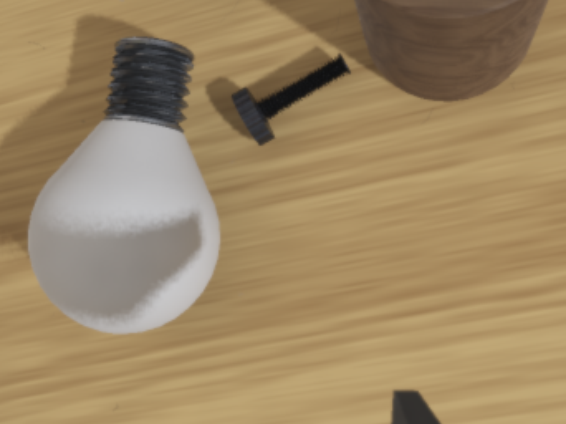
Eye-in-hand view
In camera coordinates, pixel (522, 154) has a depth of twenty-three centimetres.
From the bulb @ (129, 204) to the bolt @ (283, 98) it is seven centimetres.
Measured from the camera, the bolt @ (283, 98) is twenty-four centimetres away.
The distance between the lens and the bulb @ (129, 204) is twenty centimetres.
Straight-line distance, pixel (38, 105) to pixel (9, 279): six centimetres.
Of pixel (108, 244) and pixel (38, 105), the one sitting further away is pixel (38, 105).
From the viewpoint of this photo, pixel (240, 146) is twenty-five centimetres away.
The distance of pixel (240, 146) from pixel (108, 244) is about seven centimetres.
